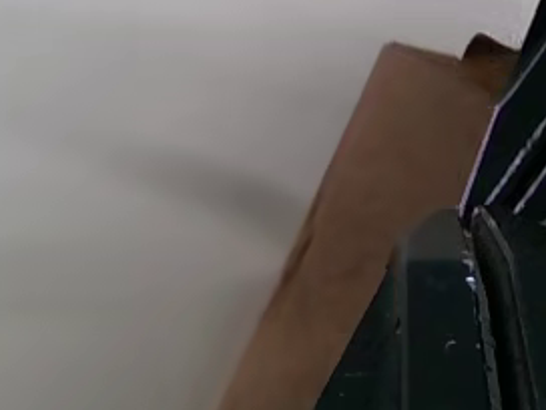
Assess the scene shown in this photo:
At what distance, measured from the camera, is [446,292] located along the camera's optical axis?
0.07 metres

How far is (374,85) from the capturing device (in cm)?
14.3

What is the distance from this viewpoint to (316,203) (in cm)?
12.6

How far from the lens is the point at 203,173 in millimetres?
192

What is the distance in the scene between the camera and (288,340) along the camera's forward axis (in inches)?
4.34

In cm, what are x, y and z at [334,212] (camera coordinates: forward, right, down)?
(12.1, 0.9, 0.1)

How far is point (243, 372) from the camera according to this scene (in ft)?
0.37

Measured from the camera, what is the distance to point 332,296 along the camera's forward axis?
11.1 centimetres

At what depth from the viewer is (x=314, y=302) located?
4.43 inches

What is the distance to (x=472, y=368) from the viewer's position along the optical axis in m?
0.06
